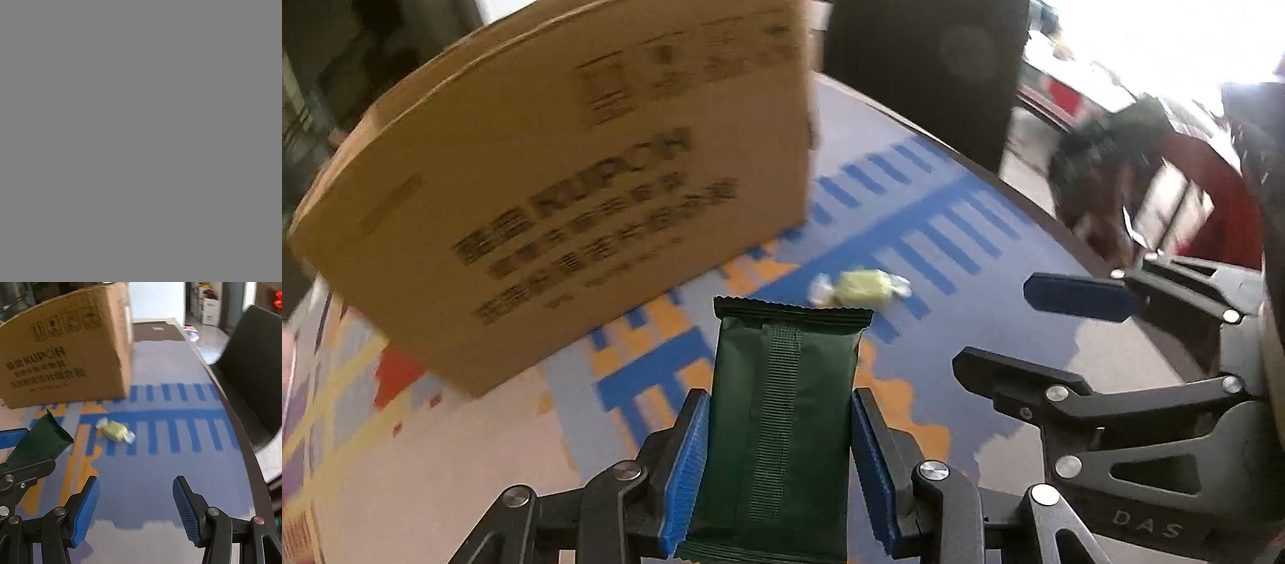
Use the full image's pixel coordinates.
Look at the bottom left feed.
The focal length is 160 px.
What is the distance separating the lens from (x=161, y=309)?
107.5cm

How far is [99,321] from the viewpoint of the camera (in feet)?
0.44

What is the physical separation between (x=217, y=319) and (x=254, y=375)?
315.1 cm

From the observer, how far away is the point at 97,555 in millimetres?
104

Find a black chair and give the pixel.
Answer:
(275, 363)

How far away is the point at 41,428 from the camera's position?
0.430 feet

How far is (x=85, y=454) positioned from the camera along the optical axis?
172mm

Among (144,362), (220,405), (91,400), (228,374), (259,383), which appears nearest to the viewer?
(220,405)

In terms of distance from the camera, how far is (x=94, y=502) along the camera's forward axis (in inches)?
3.83

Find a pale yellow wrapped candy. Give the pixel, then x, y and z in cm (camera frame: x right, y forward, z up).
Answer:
(116, 431), at (-2.7, 17.6, -0.9)

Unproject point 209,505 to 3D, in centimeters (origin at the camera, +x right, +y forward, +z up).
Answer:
(6.4, 12.8, -7.4)

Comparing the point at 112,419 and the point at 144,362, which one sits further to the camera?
the point at 144,362

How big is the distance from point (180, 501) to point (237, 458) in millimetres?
101

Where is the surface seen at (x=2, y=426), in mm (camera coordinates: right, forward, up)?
(-243, 214, -1)

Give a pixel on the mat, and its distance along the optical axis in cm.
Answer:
[147, 478], 15.1 cm

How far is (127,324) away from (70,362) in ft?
0.32

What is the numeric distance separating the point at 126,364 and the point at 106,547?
0.21m

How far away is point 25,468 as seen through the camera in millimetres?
95

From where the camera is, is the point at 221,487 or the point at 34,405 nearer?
the point at 221,487

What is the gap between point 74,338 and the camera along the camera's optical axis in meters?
0.15

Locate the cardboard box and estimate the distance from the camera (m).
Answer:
[59,350], 0.158 m
